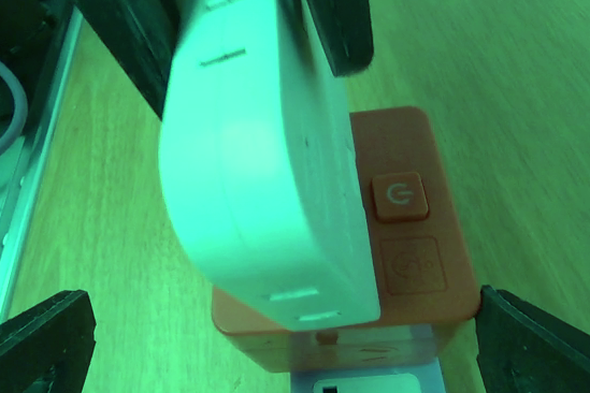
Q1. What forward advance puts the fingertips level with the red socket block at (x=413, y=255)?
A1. About 0.6 centimeters, forward only.

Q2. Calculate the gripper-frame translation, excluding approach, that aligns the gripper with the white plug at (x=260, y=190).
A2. 0.2 centimeters left and 4.9 centimeters up in the gripper's frame.

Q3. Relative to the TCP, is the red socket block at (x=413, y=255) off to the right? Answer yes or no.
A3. Yes.

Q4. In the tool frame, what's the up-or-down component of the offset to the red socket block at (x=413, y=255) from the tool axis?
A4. You need 1.3 centimeters up.

